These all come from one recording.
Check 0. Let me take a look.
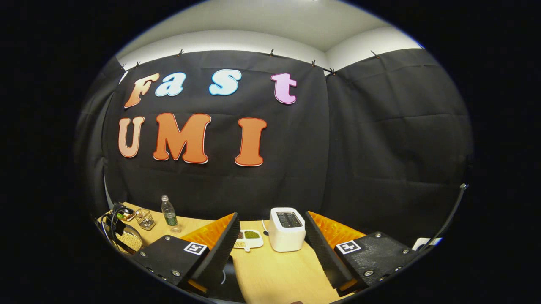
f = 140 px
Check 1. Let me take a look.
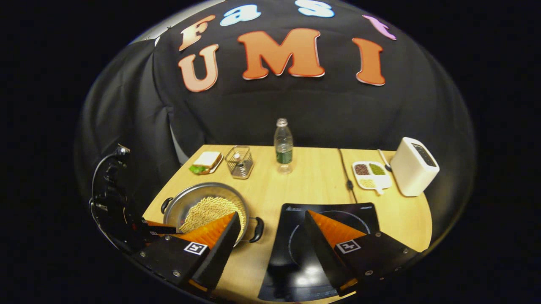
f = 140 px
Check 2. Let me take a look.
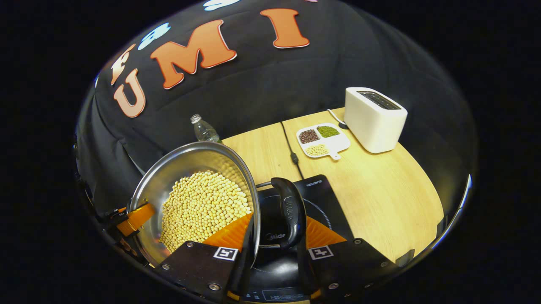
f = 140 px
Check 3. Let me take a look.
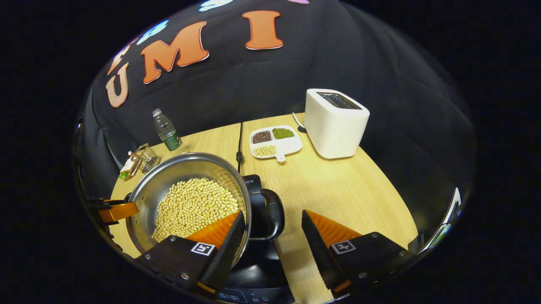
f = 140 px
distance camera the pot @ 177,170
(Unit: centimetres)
about 23.0 centimetres
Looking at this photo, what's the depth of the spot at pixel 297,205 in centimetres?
about 25.0 centimetres
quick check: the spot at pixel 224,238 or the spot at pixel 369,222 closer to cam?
the spot at pixel 224,238
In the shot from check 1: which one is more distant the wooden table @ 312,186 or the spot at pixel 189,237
the wooden table @ 312,186
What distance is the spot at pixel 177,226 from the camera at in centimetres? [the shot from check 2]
about 18.0 centimetres
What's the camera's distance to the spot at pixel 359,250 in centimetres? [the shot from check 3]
about 5.4 centimetres
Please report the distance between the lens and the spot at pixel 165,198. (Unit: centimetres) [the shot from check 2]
about 22.7 centimetres
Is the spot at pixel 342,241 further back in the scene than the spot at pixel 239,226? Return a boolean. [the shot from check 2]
false
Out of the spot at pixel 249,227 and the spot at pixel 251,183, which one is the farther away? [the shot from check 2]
the spot at pixel 251,183
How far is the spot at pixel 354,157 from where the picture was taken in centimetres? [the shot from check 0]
about 73.2 centimetres
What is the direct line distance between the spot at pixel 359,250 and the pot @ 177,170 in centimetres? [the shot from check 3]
about 29.4 centimetres
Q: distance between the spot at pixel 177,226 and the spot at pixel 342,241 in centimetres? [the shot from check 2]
about 24.5 centimetres
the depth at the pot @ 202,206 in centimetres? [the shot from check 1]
about 38.7 centimetres
